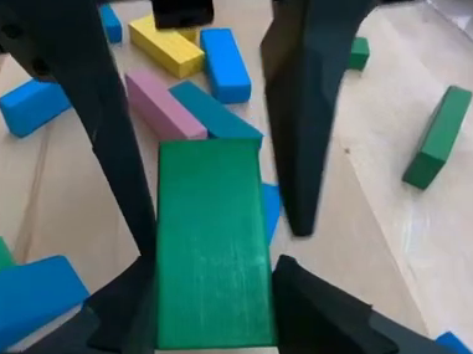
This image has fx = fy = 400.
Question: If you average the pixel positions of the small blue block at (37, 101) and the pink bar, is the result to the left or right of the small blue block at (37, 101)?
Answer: right

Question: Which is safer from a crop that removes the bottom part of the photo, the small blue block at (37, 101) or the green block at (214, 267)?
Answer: the small blue block

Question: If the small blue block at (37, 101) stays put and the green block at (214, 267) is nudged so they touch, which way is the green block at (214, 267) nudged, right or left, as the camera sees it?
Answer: left

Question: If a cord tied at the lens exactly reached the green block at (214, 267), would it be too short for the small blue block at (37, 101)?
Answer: yes

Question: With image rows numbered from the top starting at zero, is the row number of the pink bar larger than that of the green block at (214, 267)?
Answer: no

